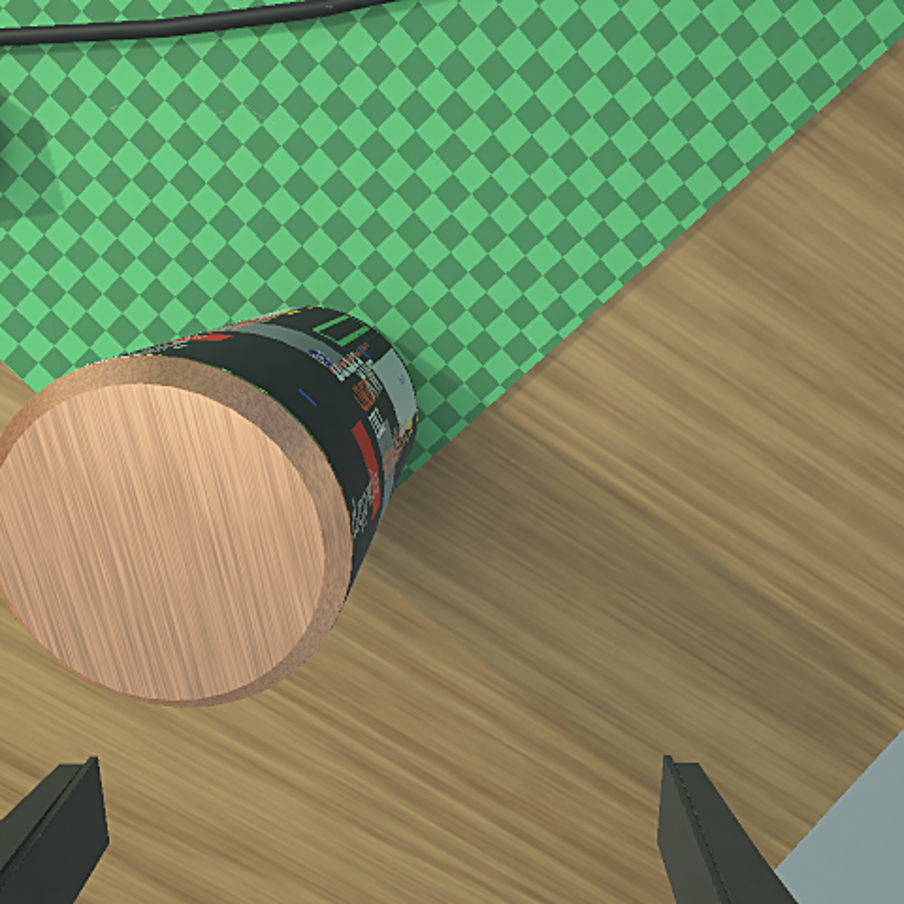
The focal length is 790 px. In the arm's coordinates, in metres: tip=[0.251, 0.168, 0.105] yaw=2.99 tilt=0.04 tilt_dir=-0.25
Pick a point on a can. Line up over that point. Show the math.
Can: pixel (200, 503)
Going straight down, the gripper lands at: (457, 452)
Gap right in the image: about -0.037 m
Gap up in the image: about 0.023 m (measured parallel to the ground, though from here the point appears below the landing spot)
Image right, in the arm's axes = (cos(yaw), sin(yaw)) = (cos(2.99), sin(2.99)) = (-0.989, 0.151)
Image up, in the arm's axes = (-sin(yaw), cos(yaw)) = (-0.151, -0.989)
Move = gap right * image right + gap up * image up = -0.037 * (-0.989, 0.151) + 0.023 * (-0.151, -0.989) = (0.033, -0.028) m
Target = tip + move = (0.251, 0.168) + (0.033, -0.028) = (0.284, 0.140) m
Length of the move = sqrt(0.033^2 + (-0.028)^2) = 0.043 m
Already lined up (within 0.02 m)? 0.043 >= 0.02, so no
